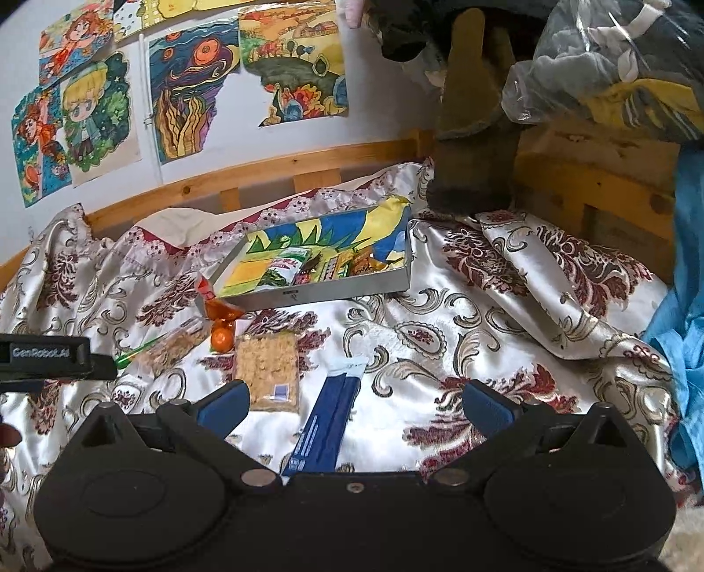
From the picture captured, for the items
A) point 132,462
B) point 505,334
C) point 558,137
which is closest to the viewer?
point 132,462

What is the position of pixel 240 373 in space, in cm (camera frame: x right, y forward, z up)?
(-13.1, 35.2, -7.9)

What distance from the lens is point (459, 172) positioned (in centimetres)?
45.2

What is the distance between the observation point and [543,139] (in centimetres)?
43.6

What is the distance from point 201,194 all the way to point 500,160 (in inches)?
26.83

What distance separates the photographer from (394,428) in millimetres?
271

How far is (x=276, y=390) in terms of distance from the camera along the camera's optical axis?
33.3 centimetres

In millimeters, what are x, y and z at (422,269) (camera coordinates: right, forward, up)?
(102, 503, 52)

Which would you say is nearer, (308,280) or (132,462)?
(132,462)

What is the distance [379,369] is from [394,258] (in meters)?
0.20

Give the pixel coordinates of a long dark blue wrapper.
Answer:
[330, 423]

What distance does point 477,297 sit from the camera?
42.3 cm

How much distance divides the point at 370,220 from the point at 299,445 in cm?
47.2

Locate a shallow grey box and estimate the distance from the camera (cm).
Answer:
[335,288], 45.6 cm

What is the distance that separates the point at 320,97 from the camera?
739 mm

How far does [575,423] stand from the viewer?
0.07 m

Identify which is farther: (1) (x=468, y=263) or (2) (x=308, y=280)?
(2) (x=308, y=280)

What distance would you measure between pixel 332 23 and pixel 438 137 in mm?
559

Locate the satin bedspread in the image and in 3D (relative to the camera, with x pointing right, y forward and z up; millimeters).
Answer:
(484, 317), at (161, 393, -17)

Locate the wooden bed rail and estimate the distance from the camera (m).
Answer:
(264, 172), 0.749 m

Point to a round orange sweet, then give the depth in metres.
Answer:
(221,339), 0.431 metres

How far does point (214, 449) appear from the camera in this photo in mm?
63
